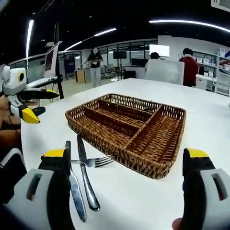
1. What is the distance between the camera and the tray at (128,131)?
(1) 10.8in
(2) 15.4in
1
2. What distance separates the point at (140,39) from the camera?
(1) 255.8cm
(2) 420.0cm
2
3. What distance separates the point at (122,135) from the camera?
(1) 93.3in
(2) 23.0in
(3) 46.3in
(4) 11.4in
4
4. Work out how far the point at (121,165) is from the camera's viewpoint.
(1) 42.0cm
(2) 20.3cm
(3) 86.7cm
2
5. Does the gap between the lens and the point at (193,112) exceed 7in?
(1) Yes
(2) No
1
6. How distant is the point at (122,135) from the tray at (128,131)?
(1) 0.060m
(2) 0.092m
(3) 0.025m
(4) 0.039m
3
